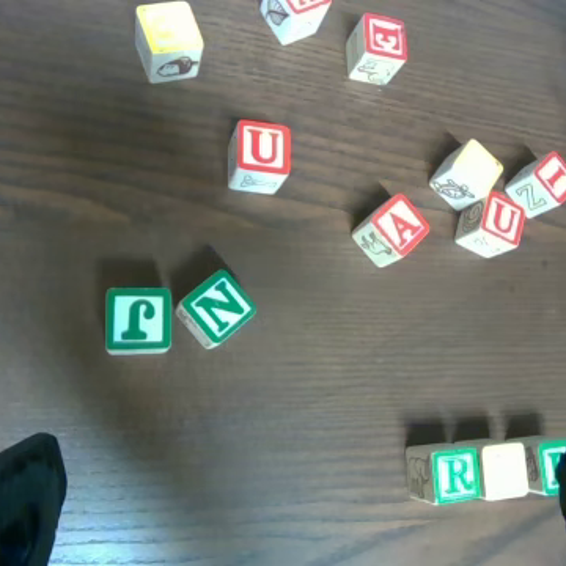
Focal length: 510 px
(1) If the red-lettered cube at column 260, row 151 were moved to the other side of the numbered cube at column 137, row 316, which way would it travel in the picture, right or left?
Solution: left
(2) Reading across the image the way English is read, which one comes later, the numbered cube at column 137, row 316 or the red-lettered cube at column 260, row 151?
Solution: the red-lettered cube
